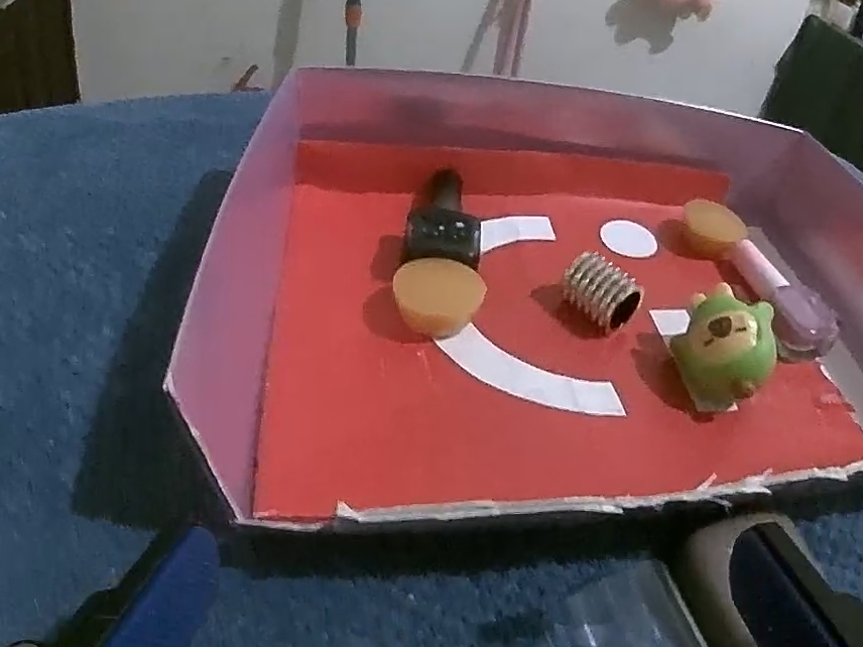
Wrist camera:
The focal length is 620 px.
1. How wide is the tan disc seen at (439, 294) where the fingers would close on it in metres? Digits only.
0.035
